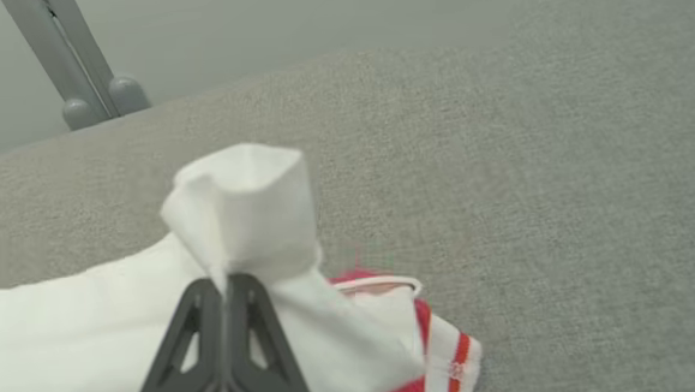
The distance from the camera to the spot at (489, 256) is 245mm.
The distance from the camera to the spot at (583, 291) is 229mm.
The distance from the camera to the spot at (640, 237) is 244mm.
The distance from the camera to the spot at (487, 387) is 205mm.
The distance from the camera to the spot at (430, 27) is 391mm.
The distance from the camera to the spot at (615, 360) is 209mm.
